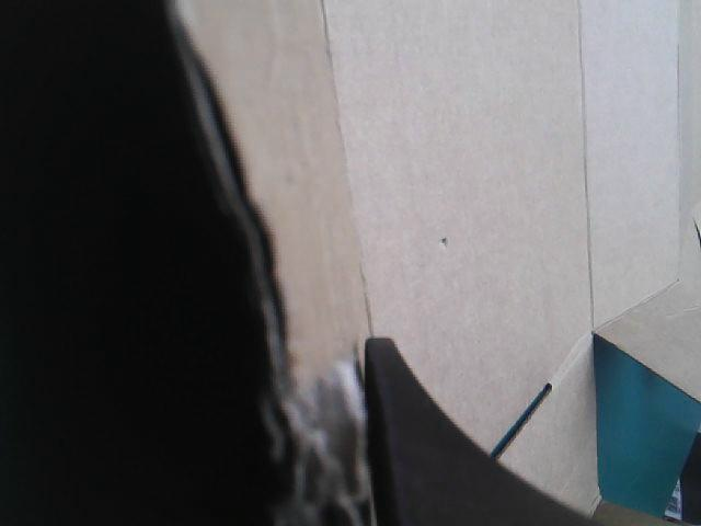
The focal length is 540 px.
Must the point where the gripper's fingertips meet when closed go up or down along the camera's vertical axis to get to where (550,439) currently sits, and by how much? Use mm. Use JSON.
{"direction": "down", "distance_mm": 66}

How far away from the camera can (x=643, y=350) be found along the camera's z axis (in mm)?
299

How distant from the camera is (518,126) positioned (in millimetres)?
210

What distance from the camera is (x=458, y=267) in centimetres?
18.3

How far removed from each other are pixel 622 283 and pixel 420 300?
0.217 metres

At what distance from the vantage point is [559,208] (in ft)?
0.814

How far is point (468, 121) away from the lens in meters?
0.181

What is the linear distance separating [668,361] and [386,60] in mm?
247

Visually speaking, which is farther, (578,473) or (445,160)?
(578,473)

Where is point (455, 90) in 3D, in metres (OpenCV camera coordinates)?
(0.035, -0.046, 0.173)

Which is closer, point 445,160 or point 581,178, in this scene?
point 445,160

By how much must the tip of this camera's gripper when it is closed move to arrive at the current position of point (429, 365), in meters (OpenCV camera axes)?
(0.025, 0.010, 0.054)

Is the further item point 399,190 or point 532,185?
point 532,185

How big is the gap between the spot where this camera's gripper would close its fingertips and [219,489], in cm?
5.6

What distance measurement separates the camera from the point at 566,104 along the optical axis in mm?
244

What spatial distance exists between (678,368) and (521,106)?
0.179m

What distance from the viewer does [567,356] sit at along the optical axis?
271mm

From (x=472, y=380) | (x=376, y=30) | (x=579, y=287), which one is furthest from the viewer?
(x=579, y=287)

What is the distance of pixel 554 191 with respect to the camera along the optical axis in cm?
24.2

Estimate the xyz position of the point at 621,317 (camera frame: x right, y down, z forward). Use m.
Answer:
(0.167, 0.049, 0.331)

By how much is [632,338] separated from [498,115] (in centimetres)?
18.6

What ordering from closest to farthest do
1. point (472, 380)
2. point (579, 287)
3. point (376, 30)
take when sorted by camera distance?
1. point (376, 30)
2. point (472, 380)
3. point (579, 287)

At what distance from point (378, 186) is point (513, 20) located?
98mm

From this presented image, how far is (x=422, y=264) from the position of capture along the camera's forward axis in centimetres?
16.6

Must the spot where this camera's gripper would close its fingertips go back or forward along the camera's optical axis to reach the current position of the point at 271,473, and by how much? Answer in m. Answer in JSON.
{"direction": "back", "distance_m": 0.050}

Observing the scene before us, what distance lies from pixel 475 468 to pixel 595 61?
0.249 meters

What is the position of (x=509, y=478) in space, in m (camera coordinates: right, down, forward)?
(0.020, 0.030, 0.067)
